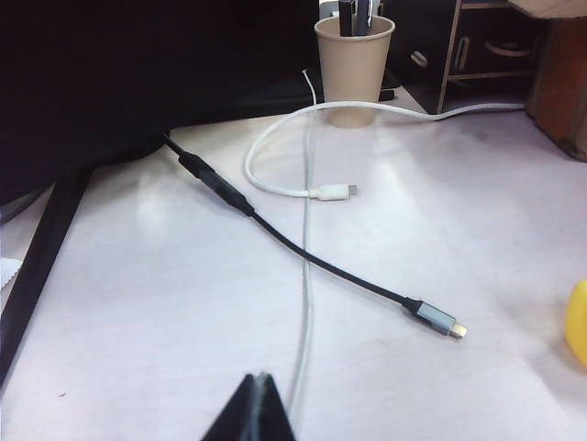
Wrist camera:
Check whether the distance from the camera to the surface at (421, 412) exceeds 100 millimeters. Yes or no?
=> yes
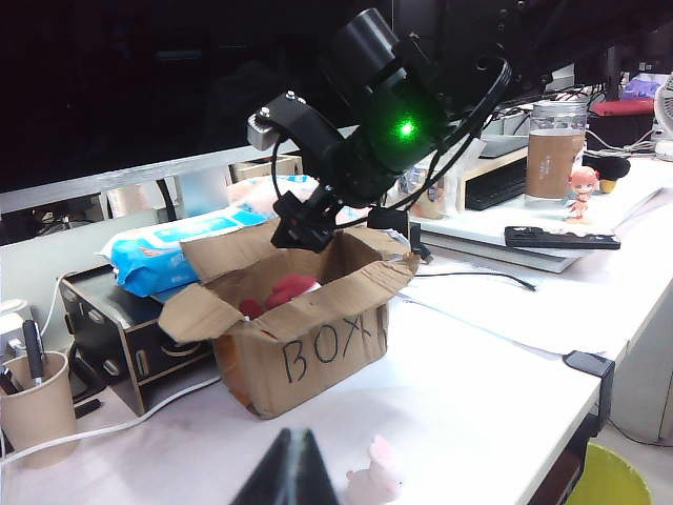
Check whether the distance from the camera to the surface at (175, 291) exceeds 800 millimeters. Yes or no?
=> no
